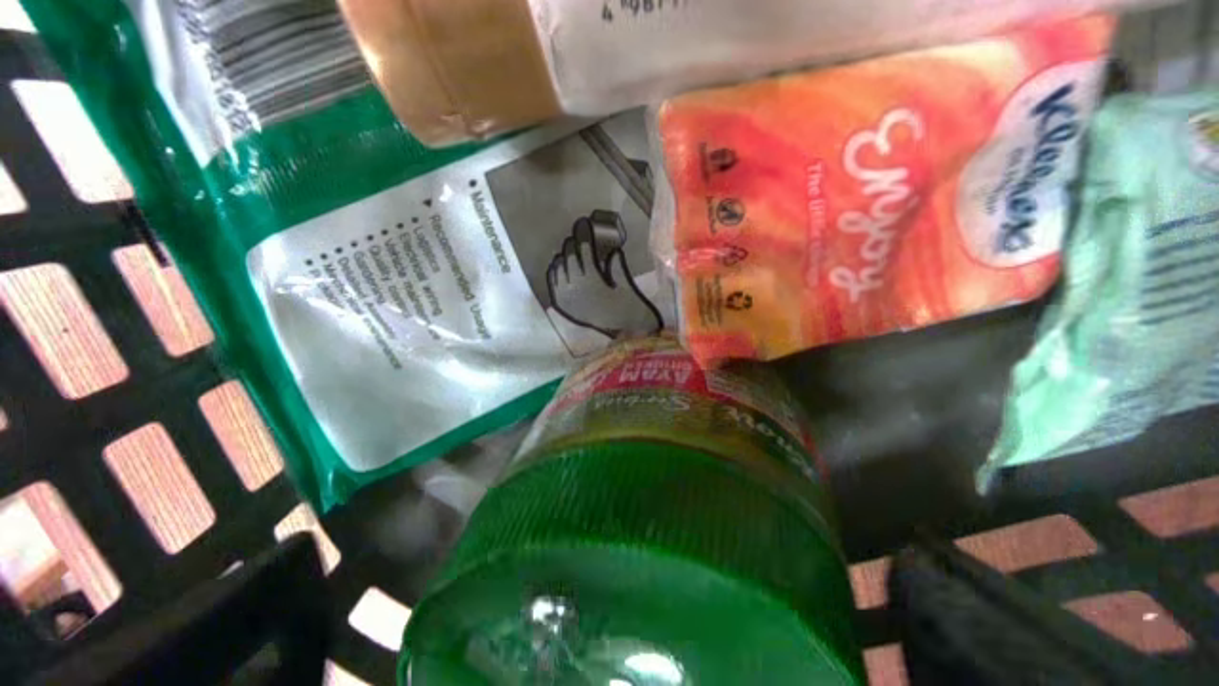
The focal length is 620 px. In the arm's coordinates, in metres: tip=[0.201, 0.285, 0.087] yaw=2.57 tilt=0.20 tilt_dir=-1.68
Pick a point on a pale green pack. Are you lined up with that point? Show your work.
Pale green pack: pixel (1124, 286)
Where the gripper would land: (604, 564)
Gap right in the picture ≈ 0.085 m
Gap up in the picture ≈ 0.040 m
Picture right, in the arm's axes = (cos(yaw), sin(yaw)) = (cos(2.57), sin(2.57)) = (-0.841, 0.541)
Picture up, in the arm's axes = (-sin(yaw), cos(yaw)) = (-0.541, -0.841)
Move = gap right * picture right + gap up * picture up = 0.085 * (-0.841, 0.541) + 0.040 * (-0.541, -0.841) = (-0.093, 0.012) m
New position = tip + move = (0.201, 0.285) + (-0.093, 0.012) = (0.108, 0.297) m
Distance to move = sqrt((-0.093)^2 + 0.012^2) = 0.094 m
Lined up (within 0.02 m)? 0.094 >= 0.02, so no
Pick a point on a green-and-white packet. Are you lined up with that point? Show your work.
Green-and-white packet: pixel (381, 326)
Where the gripper would land: (604, 564)
Gap right in the picture ≈ -0.058 m
Gap up in the picture ≈ 0.023 m
Picture right, in the arm's axes = (cos(yaw), sin(yaw)) = (cos(2.57), sin(2.57)) = (-0.841, 0.541)
Picture up, in the arm's axes = (-sin(yaw), cos(yaw)) = (-0.541, -0.841)
Move = gap right * picture right + gap up * picture up = -0.058 * (-0.841, 0.541) + 0.023 * (-0.541, -0.841) = (0.036, -0.051) m
New position = tip + move = (0.201, 0.285) + (0.036, -0.051) = (0.237, 0.234) m
Distance to move = sqrt(0.036^2 + (-0.051)^2) = 0.062 m
Lined up (within 0.02 m)? 0.062 >= 0.02, so no
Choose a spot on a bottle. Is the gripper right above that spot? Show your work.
Bottle: pixel (631, 553)
Where the gripper would land: (604, 564)
Gap right in the picture ≈ 0.006 m
Gap up in the picture ≈ 0.015 m
Picture right, in the arm's axes = (cos(yaw), sin(yaw)) = (cos(2.57), sin(2.57)) = (-0.841, 0.541)
Picture up, in the arm's axes = (-sin(yaw), cos(yaw)) = (-0.541, -0.841)
Move = gap right * picture right + gap up * picture up = 0.006 * (-0.841, 0.541) + 0.015 * (-0.541, -0.841) = (-0.013, -0.009) m
New position = tip + move = (0.201, 0.285) + (-0.013, -0.009) = (0.188, 0.276) m
Distance to move = sqrt((-0.013)^2 + (-0.009)^2) = 0.016 m
Lined up (within 0.02 m)? 0.016 < 0.02, so yes
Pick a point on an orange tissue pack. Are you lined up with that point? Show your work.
Orange tissue pack: pixel (875, 191)
Where the gripper would land: (604, 564)
Gap right in the picture ≈ 0.042 m
Gap up in the picture ≈ 0.055 m
Picture right, in the arm's axes = (cos(yaw), sin(yaw)) = (cos(2.57), sin(2.57)) = (-0.841, 0.541)
Picture up, in the arm's axes = (-sin(yaw), cos(yaw)) = (-0.541, -0.841)
Move = gap right * picture right + gap up * picture up = 0.042 * (-0.841, 0.541) + 0.055 * (-0.541, -0.841) = (-0.065, -0.024) m
New position = tip + move = (0.201, 0.285) + (-0.065, -0.024) = (0.136, 0.261) m
Distance to move = sqrt((-0.065)^2 + (-0.024)^2) = 0.069 m
Lined up (within 0.02 m)? 0.069 >= 0.02, so no
